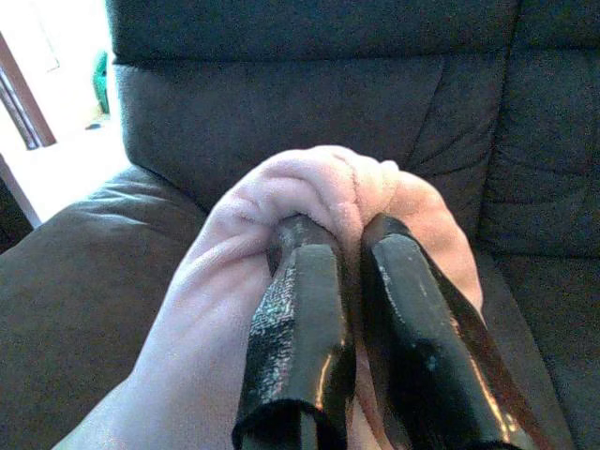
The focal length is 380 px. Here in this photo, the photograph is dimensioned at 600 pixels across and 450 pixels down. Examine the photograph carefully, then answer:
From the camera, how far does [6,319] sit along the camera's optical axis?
404mm

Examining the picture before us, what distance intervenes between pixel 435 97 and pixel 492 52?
0.103 m

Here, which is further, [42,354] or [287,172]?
[42,354]

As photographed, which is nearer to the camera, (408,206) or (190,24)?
(408,206)

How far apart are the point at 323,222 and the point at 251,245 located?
27mm

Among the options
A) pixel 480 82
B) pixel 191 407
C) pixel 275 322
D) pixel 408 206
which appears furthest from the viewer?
pixel 480 82

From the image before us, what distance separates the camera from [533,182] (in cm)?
59.5

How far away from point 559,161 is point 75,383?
70.7cm

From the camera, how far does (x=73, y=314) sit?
0.429 metres

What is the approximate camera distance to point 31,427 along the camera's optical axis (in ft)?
1.135

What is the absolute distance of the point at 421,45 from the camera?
1.815 feet

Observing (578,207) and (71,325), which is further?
(578,207)

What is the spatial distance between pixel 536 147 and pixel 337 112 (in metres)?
0.312

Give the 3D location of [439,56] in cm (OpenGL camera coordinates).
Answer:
(21.0, 24.7, -56.3)

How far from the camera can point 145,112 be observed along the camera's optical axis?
631 mm

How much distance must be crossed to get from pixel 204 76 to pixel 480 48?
0.425 metres

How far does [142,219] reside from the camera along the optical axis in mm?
585

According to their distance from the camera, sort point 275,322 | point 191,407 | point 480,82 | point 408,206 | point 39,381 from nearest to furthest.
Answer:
point 275,322 < point 191,407 < point 408,206 < point 39,381 < point 480,82

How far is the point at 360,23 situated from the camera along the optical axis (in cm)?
53.5

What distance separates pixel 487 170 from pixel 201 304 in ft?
2.024

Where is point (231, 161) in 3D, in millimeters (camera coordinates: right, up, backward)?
(-113, 98, -624)

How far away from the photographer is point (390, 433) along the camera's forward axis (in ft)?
0.219

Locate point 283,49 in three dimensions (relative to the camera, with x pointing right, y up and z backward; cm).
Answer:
(-2.4, 26.2, -57.4)
